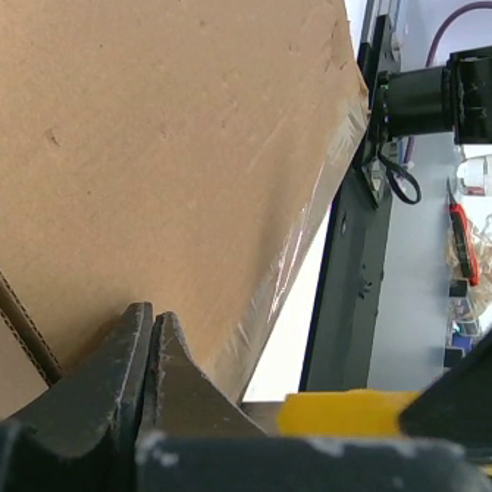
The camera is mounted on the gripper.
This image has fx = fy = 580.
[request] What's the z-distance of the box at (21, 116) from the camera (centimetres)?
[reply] 12.8 cm.
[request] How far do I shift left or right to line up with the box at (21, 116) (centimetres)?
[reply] Left 2.8 cm.
